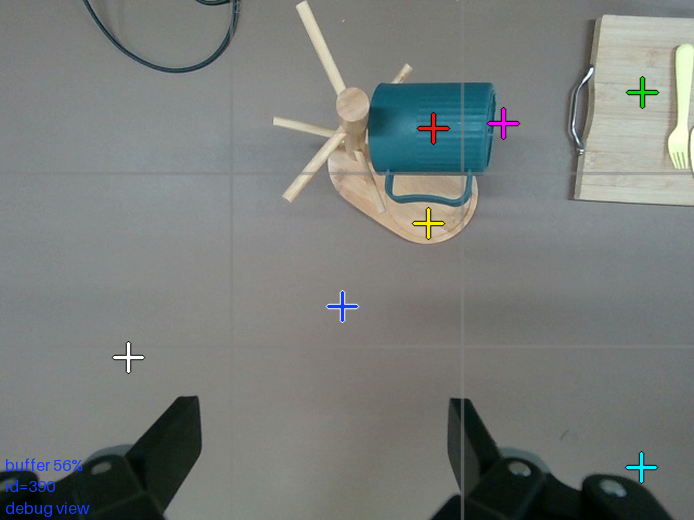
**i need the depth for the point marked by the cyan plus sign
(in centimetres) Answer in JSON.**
{"result_cm": 64.4}

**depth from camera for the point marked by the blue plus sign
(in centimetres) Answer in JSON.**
{"result_cm": 61.7}

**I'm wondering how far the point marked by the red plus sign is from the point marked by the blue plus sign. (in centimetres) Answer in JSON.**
{"result_cm": 33.7}

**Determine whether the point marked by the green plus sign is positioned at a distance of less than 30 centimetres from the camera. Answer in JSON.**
{"result": false}

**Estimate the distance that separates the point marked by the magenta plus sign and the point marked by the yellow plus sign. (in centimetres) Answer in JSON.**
{"result_cm": 17.1}

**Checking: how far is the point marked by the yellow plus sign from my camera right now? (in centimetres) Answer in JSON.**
{"result_cm": 59.0}

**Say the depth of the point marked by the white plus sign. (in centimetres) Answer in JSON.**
{"result_cm": 63.2}

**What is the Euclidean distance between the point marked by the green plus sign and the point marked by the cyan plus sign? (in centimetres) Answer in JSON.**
{"result_cm": 55.4}

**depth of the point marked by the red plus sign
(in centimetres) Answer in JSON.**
{"result_cm": 33.7}

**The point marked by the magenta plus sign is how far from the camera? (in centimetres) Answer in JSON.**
{"result_cm": 57.7}

